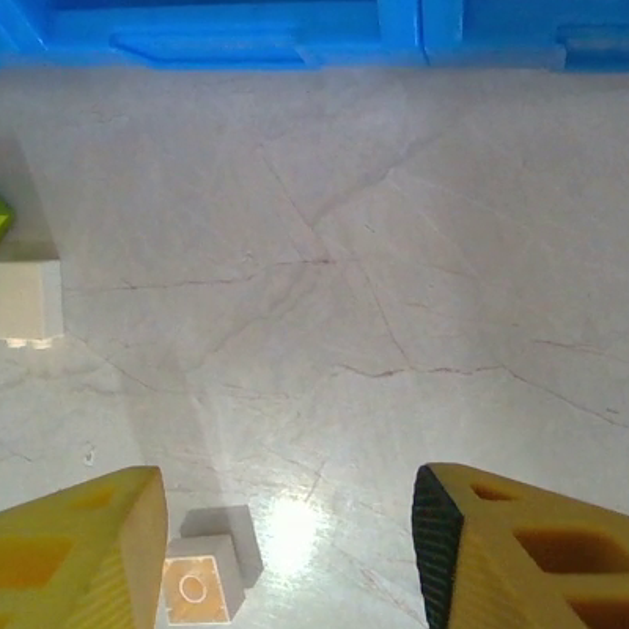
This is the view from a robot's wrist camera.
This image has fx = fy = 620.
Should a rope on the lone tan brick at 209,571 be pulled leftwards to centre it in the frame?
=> No.
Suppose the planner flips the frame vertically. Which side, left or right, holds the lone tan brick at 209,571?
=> Left.
